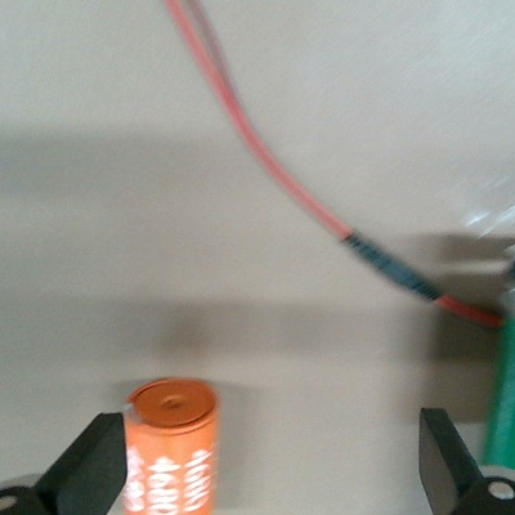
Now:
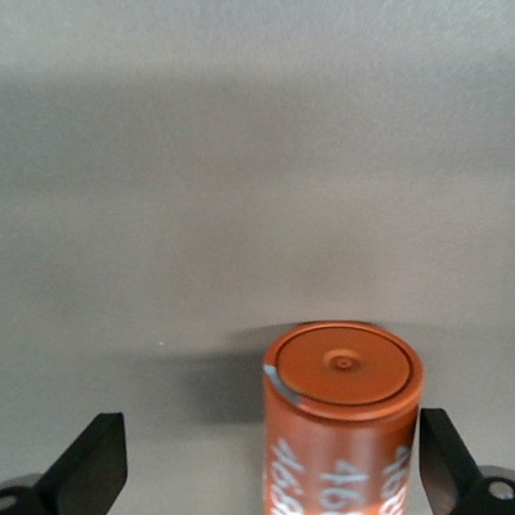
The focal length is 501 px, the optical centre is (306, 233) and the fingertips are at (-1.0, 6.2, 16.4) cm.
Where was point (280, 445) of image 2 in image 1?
[133, 448]
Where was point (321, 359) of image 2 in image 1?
[159, 401]
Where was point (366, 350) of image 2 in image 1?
[189, 396]
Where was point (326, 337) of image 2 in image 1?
[168, 388]
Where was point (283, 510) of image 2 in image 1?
[134, 489]
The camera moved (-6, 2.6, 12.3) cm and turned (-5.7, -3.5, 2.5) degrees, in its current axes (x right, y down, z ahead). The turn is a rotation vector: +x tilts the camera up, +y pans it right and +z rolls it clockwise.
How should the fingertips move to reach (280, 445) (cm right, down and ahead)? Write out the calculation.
Same point in image 1: (133, 448)
Lens distortion: small
With the camera's turn undone = (133, 448) rotated by (5.7, 3.5, -2.5) degrees = (180, 394)
Shift in x = 180 - 280 = -100 px
Pixels from centre = 180 - 306 = -126 px
Depth = (focal length · move right - pixels from centre · move ahead) / shift = (501 · (-6) - (-126) · 12.3) / (-100) = (-3006 - (-1549.8)) / (-100) = -1456.2 / (-100) = 14.6 cm
Right of the camera = (x - centre x) · depth / focal length = (280 - 306) · 14.6 / 501 = -0.8 cm
Down from the camera = (y - centre y) · depth / focal length = (445 - 233) · 14.6 / 501 = 6.2 cm
Offset = (right, down, depth) - fingertips = (-0.8, 6.2, 14.6) - (-1.0, 6.2, 16.4) = (0.2, 0.0, -1.8) cm
Between the fingers? yes
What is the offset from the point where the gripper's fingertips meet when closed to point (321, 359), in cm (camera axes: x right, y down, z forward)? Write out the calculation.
Same point in image 1: (159, 401)
Lens distortion: small
With the camera's turn undone = (159, 401) rotated by (5.7, 3.5, -2.5) degrees = (201, 350)
Shift in x = 201 - 321 = -120 px
Pixels from centre = 201 - 306 = -105 px
Depth = (focal length · move right - pixels from centre · move ahead) / shift = (501 · (-6) - (-105) · 12.3) / (-120) = (-3006 - (-1291.5)) / (-120) = -1714.5 / (-120) = 14.3 cm
Right of the camera = (x - centre x) · depth / focal length = (321 - 306) · 14.3 / 501 = 0.4 cm
Down from the camera = (y - centre y) · depth / focal length = (359 - 233) · 14.3 / 501 = 3.6 cm
Offset = (right, down, depth) - fingertips = (0.4, 3.6, 14.3) - (-1.0, 6.2, 16.4) = (1.4, -2.6, -2.1) cm
Between the fingers? no
